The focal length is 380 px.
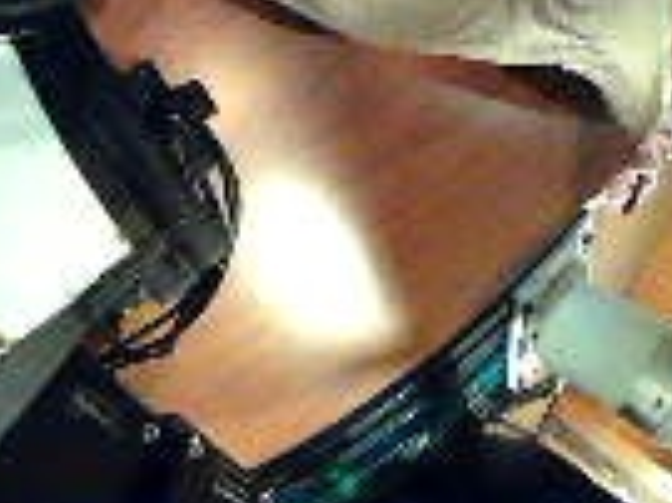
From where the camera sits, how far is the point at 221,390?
11.6 centimetres

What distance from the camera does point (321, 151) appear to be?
9.3cm

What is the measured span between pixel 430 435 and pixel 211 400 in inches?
12.61

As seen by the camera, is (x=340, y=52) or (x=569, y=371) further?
(x=569, y=371)

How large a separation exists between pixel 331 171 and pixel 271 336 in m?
0.053

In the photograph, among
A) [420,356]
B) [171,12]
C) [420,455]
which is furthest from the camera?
[420,455]

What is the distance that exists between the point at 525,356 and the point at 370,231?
339 mm

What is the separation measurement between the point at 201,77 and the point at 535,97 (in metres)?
0.129

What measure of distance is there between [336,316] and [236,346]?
0.033m

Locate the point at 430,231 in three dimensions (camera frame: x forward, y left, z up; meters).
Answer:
(0.132, -0.033, 0.006)

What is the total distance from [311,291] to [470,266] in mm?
76

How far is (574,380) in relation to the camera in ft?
1.104

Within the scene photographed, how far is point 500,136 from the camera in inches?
5.17

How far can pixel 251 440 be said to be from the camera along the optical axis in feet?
0.452

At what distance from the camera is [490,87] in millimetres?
118

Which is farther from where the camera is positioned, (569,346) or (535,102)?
(569,346)

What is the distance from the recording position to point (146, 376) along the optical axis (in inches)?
3.88

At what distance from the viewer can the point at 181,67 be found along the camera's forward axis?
6.5 cm

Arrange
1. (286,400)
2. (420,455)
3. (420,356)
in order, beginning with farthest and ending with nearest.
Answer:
1. (420,455)
2. (420,356)
3. (286,400)

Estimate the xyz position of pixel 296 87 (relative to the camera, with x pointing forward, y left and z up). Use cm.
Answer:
(8.1, 0.9, 3.8)

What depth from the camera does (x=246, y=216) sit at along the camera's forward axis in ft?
0.298

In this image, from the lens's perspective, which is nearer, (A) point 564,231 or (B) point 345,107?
(B) point 345,107

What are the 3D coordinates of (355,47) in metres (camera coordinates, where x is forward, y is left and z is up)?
(0.084, -0.006, 0.049)
